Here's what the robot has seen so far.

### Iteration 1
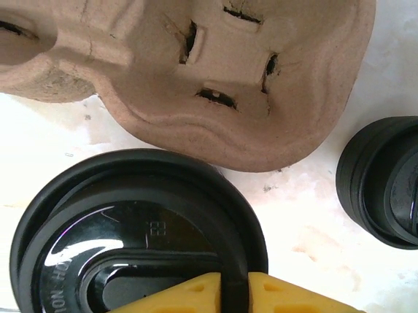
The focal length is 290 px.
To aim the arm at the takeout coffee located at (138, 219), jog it 3.1 centimetres left and 2.0 centimetres up.

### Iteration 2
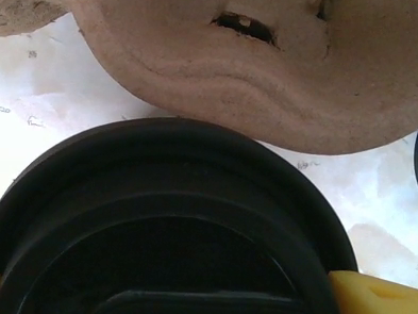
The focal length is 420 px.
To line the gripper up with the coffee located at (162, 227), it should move 0.1 centimetres left and 2.2 centimetres up.

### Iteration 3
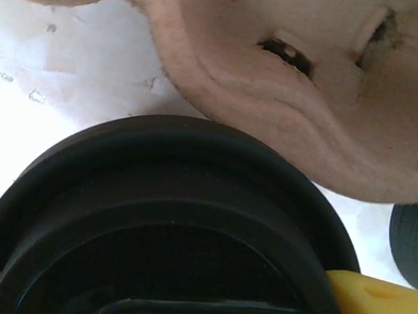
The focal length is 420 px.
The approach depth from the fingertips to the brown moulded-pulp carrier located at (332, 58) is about 7.1 centimetres.

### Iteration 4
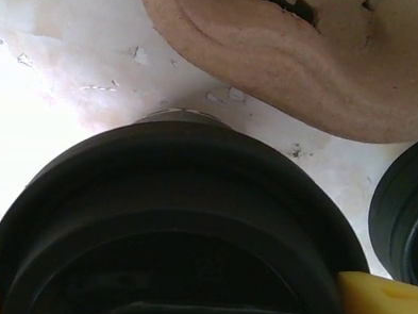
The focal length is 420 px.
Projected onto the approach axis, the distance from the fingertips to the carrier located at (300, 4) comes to 7.3 centimetres.

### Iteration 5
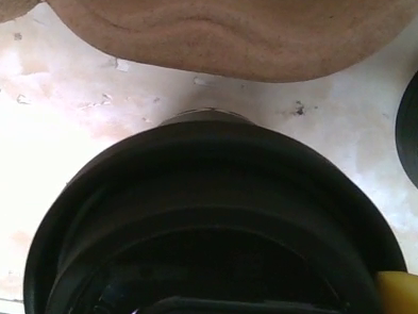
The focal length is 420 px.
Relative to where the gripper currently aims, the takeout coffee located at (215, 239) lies 1.0 centimetres right and 1.6 centimetres up.
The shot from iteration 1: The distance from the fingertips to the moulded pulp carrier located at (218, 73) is 10.8 centimetres.
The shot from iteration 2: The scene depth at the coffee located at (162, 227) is 8.0 centimetres.
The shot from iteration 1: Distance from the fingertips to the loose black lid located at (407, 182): 13.4 centimetres.
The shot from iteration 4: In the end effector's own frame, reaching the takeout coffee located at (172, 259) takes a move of 0.2 centimetres right, 1.4 centimetres up and 0.5 centimetres back.
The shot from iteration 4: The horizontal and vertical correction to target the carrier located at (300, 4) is 4.5 centimetres right and 5.1 centimetres up.
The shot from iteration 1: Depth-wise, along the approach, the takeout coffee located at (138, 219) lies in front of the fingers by 0.9 centimetres.
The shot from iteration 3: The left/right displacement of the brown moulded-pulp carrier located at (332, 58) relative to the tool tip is 5.8 centimetres right.
